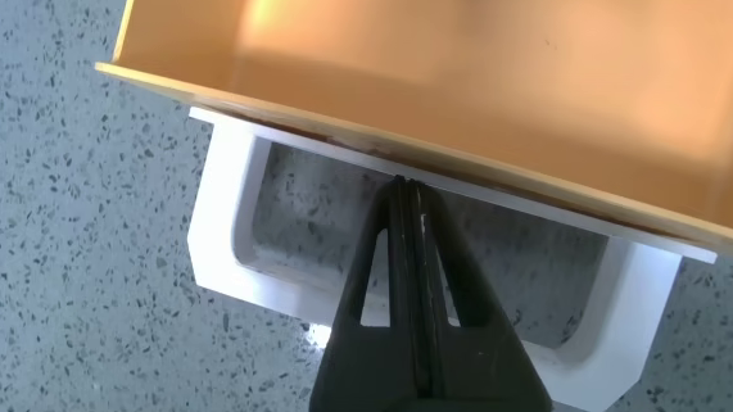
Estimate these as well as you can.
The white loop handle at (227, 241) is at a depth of 14 centimeters.
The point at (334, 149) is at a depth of 13 centimeters.
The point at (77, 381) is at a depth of 19 centimeters.
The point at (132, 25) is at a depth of 11 centimeters.
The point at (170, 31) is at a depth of 12 centimeters.
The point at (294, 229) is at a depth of 17 centimeters.
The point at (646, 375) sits 16 centimeters from the camera.
